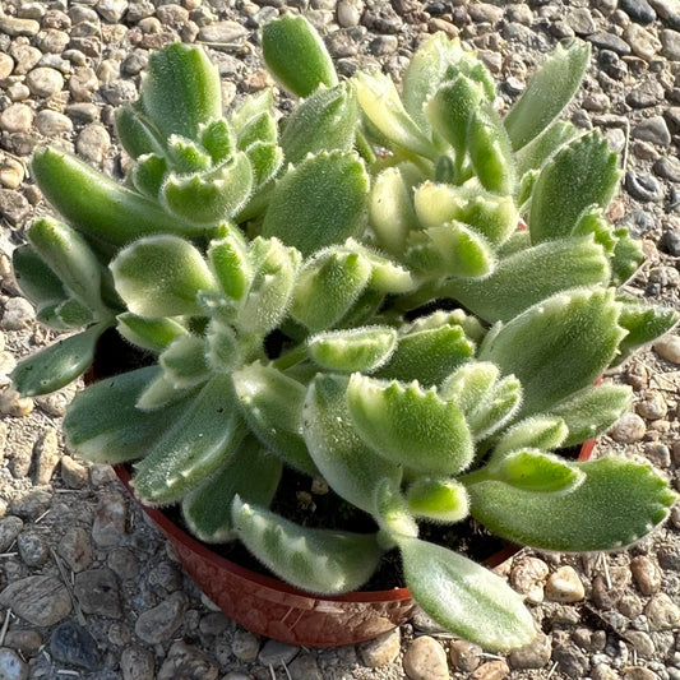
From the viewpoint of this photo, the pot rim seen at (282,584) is 35cm away.
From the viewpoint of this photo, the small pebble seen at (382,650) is 43cm away.
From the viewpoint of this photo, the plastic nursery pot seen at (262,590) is 36cm away.
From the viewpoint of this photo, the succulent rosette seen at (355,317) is 35cm away.
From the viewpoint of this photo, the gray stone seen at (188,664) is 43cm away.
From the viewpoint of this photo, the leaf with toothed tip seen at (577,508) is 33cm away.
